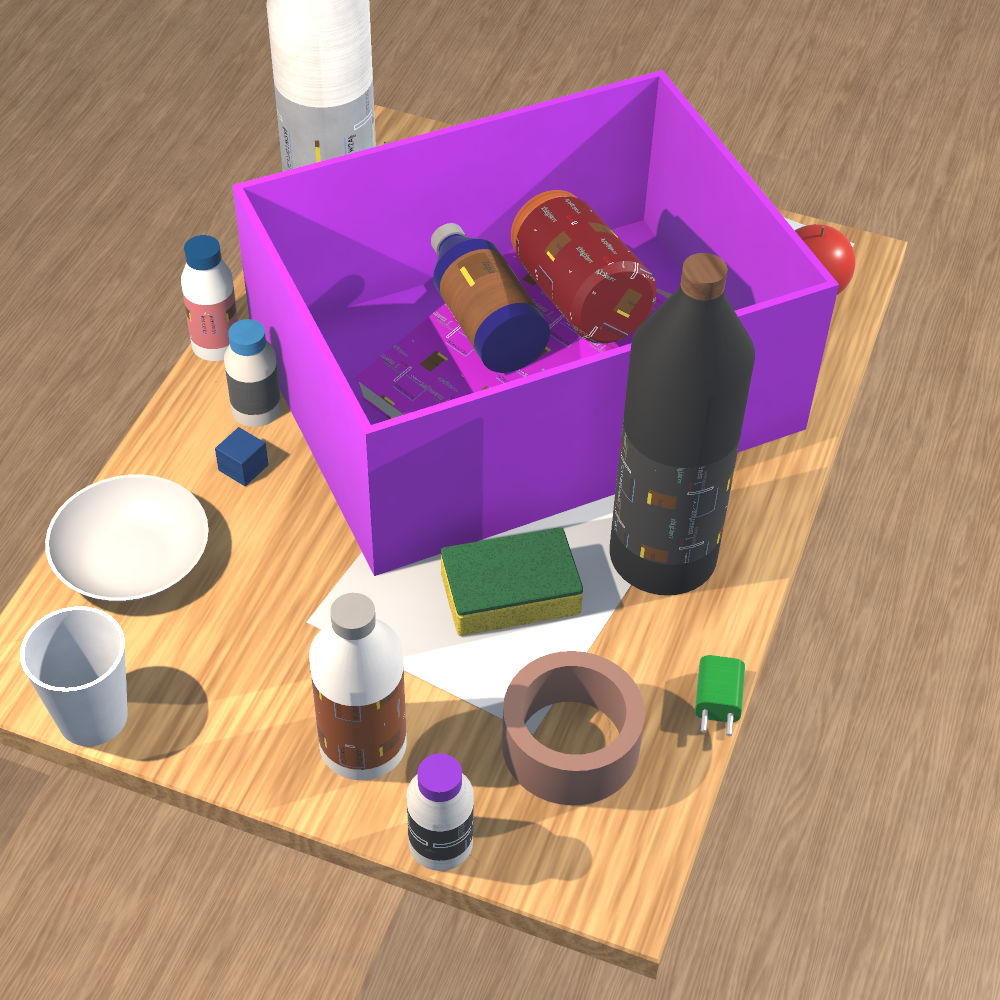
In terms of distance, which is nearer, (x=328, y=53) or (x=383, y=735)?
(x=383, y=735)

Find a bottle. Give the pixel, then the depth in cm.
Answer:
(208, 297), 148.9 cm

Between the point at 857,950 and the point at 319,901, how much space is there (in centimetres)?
68.9

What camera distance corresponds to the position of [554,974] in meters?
2.191

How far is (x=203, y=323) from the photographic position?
1.513m

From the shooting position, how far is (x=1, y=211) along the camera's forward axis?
10.125 feet

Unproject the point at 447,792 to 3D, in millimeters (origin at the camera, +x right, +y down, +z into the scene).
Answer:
(-35, 195, 1168)

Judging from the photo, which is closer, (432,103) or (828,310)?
(828,310)

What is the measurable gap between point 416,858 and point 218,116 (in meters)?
2.299

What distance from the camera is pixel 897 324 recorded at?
9.665 ft

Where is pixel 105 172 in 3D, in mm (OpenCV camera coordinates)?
(-713, -592, 3159)

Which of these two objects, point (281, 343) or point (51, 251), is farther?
point (51, 251)

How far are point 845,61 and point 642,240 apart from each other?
193.6cm

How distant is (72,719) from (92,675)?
61mm

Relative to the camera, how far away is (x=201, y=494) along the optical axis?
145.0cm

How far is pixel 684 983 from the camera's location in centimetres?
218.7

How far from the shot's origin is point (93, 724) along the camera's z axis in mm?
1266

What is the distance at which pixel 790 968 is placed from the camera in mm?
2202
